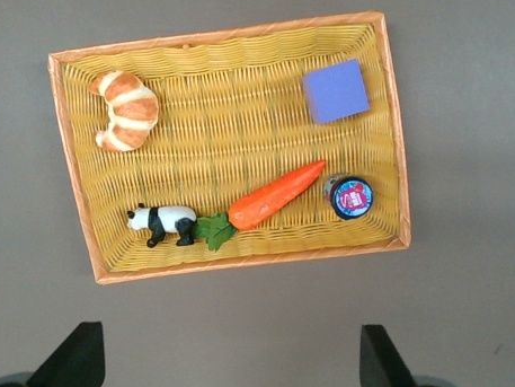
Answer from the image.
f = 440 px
What translation vector, in cm, points from the camera to the croissant? Axes: x forward, y right, z up.
Answer:
(52.2, -15.2, 10.0)
